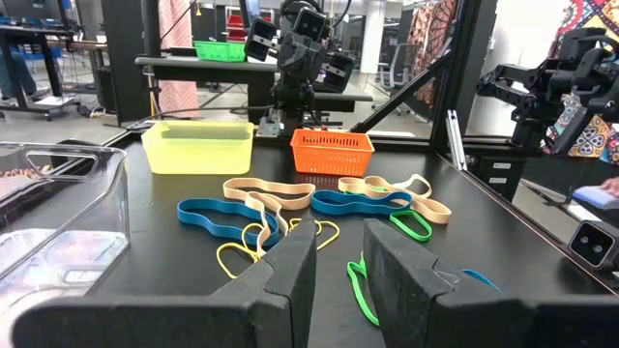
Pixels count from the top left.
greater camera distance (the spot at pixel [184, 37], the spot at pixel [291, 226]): The spot at pixel [184, 37].
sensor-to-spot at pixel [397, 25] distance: 4.70 m.
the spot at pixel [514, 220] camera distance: 0.48 m.
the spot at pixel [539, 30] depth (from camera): 2.80 m.
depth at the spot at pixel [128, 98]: 3.43 m.
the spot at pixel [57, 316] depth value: 0.04 m.
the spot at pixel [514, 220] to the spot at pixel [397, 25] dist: 4.94 m.
